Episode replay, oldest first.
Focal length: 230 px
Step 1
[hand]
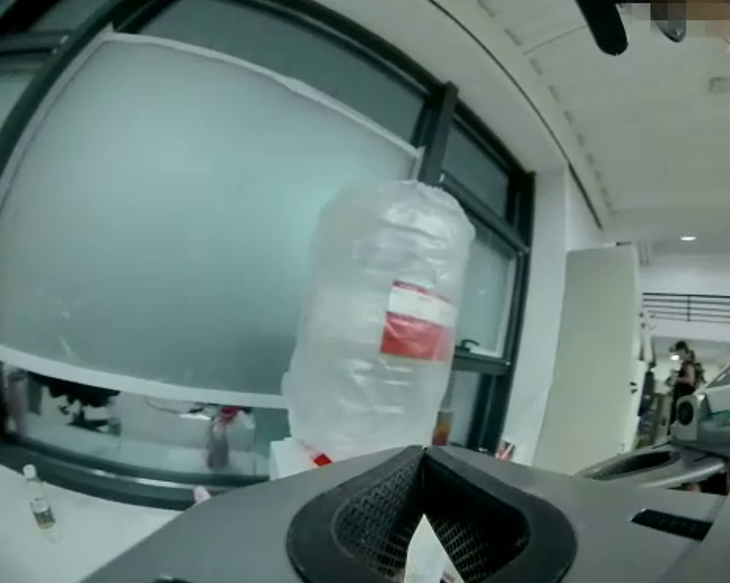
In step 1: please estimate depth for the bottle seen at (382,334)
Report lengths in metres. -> The bottle seen at (382,334) sits 0.293 m from the camera.
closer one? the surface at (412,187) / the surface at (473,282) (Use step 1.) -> When the surface at (412,187) and the surface at (473,282) are compared by distance to the camera, the closer is the surface at (412,187).
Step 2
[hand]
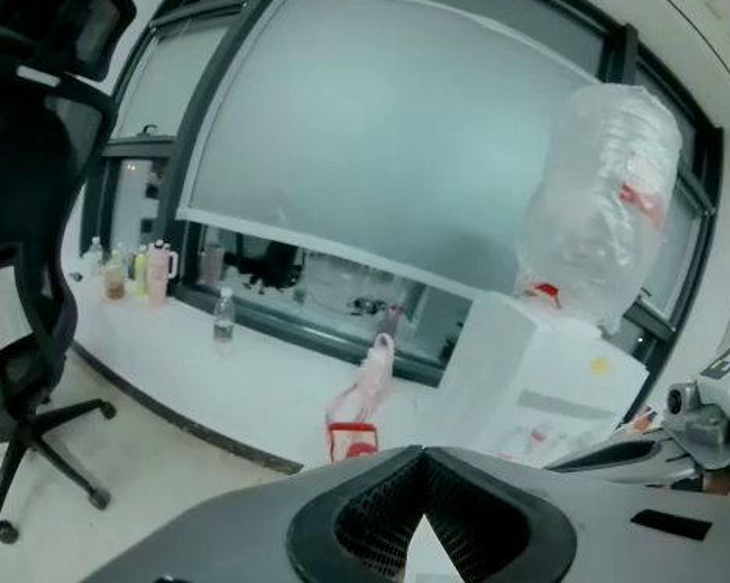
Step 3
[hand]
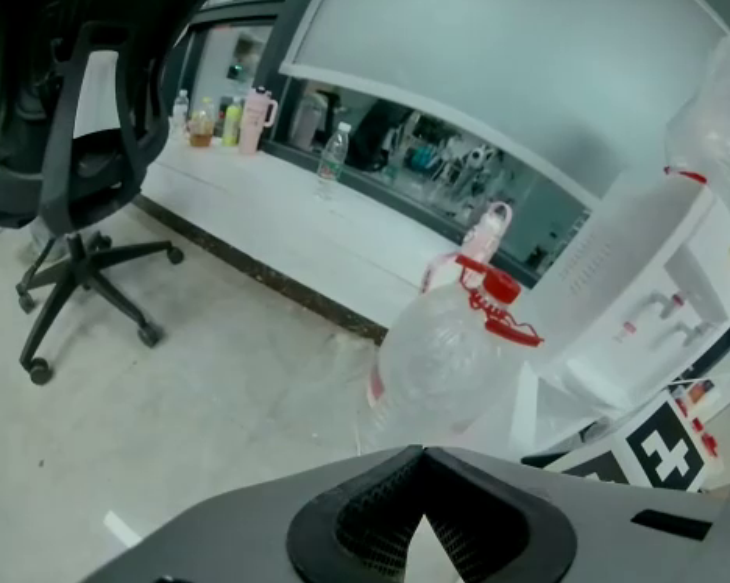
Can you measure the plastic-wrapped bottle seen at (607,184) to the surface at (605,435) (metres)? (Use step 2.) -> Going straight from the plastic-wrapped bottle seen at (607,184) to the surface at (605,435) covers 0.447 m.
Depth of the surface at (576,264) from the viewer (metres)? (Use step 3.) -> The camera sees the surface at (576,264) at a depth of 0.380 m.
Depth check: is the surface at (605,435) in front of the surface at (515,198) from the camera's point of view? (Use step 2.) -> yes
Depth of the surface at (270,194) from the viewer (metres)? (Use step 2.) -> Looking through the camera, the surface at (270,194) is about 0.931 m away.
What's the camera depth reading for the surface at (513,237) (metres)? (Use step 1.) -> The surface at (513,237) has a depth from the camera of 1.251 m.
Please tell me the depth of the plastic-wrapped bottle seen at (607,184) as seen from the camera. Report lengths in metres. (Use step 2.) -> The camera sees the plastic-wrapped bottle seen at (607,184) at a depth of 0.235 m.
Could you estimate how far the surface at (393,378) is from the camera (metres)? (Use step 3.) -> Seen from the camera, the surface at (393,378) lies at a depth of 0.379 m.
